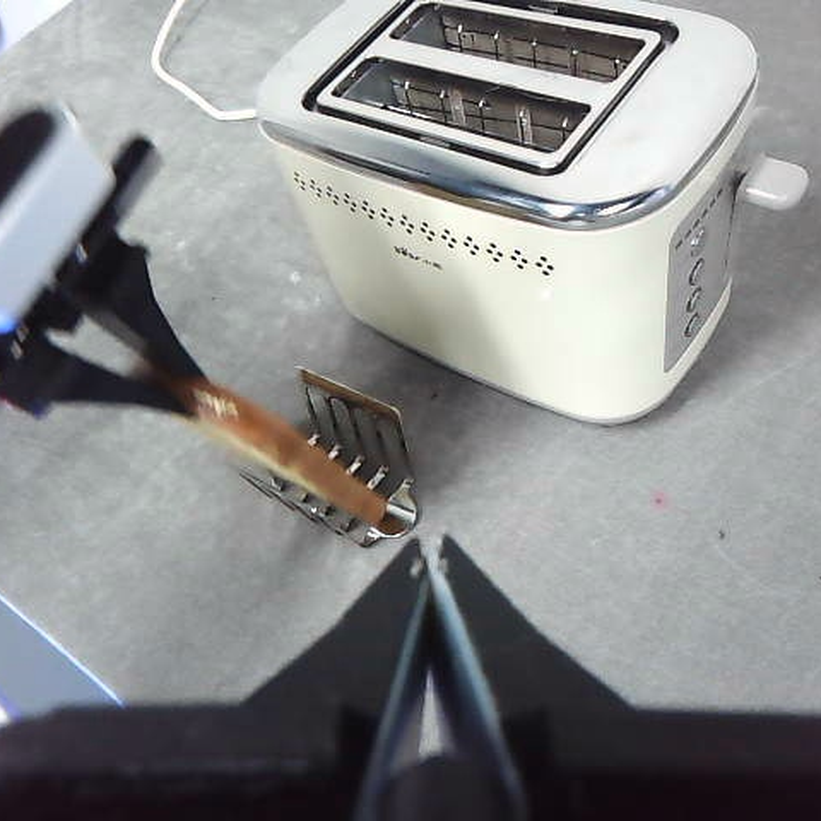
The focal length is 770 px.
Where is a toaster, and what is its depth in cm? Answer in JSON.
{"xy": [517, 175], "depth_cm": 34.1}
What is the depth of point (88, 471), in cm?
54.3
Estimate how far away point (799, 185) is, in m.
0.366
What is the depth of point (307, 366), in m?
0.552
